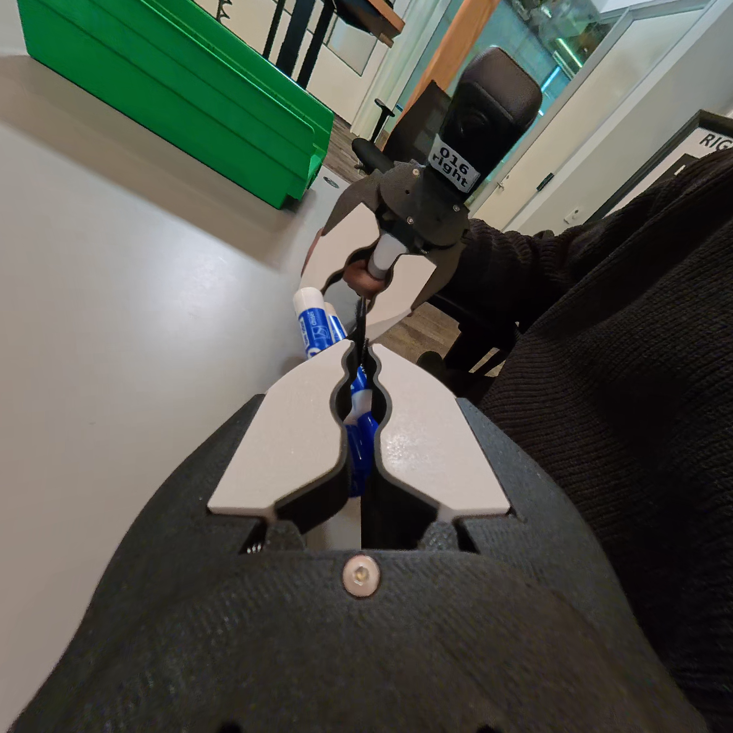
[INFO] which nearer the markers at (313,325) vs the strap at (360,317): strap
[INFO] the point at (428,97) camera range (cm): 222
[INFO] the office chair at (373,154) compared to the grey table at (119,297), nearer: grey table
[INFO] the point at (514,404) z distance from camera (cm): 26
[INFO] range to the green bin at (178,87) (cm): 31
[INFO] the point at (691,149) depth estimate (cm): 64
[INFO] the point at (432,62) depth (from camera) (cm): 221
